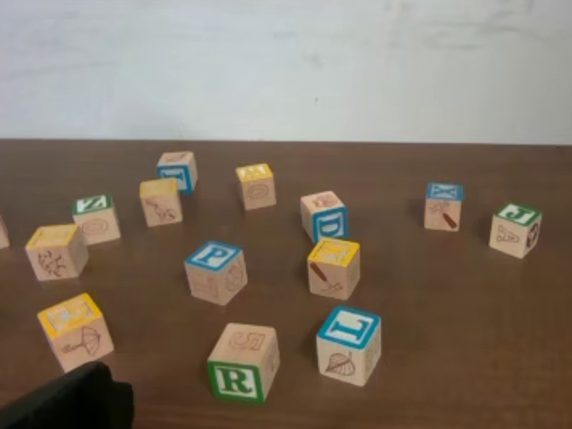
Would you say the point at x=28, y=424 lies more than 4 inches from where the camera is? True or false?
false
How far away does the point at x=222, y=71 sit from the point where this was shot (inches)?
24.1 inches
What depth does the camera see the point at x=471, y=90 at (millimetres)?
567 millimetres
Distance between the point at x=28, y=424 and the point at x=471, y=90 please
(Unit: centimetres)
57.3 centimetres
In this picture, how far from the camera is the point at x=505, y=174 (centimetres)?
52.3 centimetres
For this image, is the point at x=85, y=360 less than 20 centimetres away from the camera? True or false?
false
